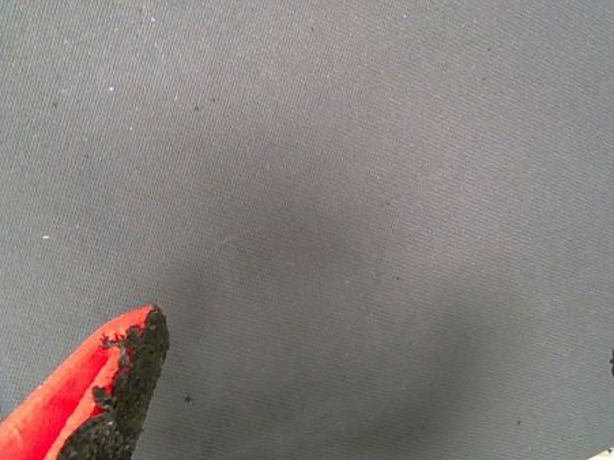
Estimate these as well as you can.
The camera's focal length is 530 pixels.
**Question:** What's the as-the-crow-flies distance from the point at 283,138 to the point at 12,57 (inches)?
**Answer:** 2.7 inches

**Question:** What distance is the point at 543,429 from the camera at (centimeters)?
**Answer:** 18.1 centimeters

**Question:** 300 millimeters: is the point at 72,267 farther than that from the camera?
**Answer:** no

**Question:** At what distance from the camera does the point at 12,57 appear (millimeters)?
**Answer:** 132 millimeters

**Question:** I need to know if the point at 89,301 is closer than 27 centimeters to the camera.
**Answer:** yes

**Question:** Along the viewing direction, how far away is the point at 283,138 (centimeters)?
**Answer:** 14.8 centimeters

